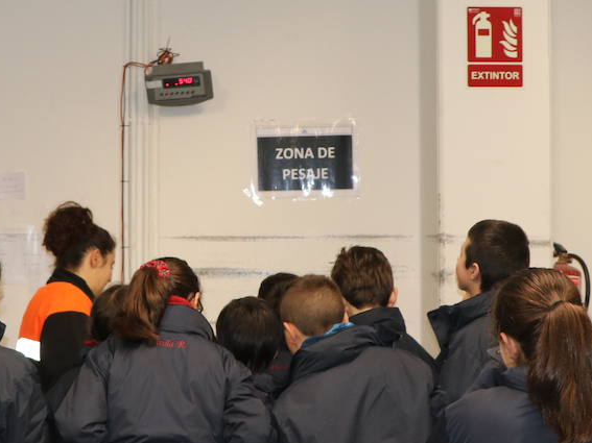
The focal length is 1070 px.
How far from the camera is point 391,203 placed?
447cm

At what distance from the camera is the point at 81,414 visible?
2710mm

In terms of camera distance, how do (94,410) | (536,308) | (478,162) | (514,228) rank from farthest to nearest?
1. (478,162)
2. (514,228)
3. (94,410)
4. (536,308)

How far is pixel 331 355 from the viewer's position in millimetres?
2843

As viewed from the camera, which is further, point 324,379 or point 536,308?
point 324,379

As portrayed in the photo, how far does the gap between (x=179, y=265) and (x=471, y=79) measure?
5.34ft

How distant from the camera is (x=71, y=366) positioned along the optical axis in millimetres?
3140

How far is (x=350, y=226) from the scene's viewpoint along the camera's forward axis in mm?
4468

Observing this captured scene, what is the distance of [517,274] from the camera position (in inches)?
84.7

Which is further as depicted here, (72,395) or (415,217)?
(415,217)

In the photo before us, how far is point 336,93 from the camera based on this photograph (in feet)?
14.7

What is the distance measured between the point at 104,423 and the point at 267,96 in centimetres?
207

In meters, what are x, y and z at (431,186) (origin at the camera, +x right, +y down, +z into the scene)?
(0.53, -0.14, 4.24)

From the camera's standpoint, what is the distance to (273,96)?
4.48 metres

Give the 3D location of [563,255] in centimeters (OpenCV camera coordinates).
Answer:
(105, 14, 431)

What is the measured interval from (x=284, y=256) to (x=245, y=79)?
0.76 meters

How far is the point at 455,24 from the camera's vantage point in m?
4.10

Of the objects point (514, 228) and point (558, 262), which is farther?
point (558, 262)

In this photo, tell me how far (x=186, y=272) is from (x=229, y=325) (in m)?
0.27

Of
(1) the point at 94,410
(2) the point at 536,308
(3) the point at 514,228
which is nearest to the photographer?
(2) the point at 536,308

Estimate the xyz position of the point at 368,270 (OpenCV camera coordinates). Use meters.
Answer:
(0.21, 0.14, 3.20)

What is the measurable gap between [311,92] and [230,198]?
0.56 metres

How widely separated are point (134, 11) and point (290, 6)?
656 mm
